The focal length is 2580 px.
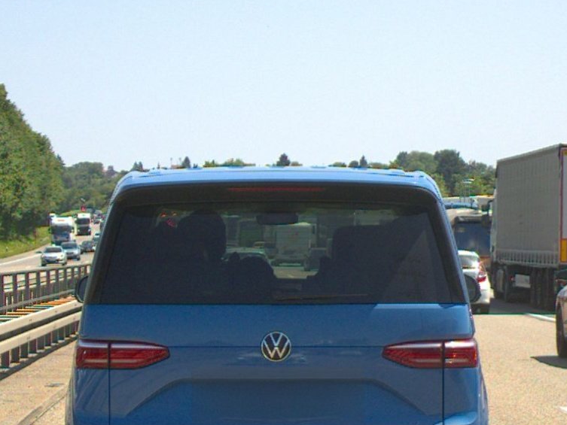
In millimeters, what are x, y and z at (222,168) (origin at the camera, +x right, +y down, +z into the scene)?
(-273, -193, 11496)

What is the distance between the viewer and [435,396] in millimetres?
10882

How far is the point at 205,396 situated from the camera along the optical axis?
10.9m

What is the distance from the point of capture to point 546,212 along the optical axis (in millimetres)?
67217

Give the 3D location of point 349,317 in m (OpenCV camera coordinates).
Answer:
(0.28, 0.44, 10.83)

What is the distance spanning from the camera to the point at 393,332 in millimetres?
10839

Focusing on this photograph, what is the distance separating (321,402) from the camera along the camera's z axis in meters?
10.9

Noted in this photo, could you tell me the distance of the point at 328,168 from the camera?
11.4 metres

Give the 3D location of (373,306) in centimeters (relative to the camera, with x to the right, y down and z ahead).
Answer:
(39, 40, 1110)

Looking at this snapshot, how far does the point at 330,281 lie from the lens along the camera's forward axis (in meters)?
11.0

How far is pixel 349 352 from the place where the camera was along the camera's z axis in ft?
35.6

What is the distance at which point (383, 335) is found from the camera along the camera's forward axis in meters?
10.9
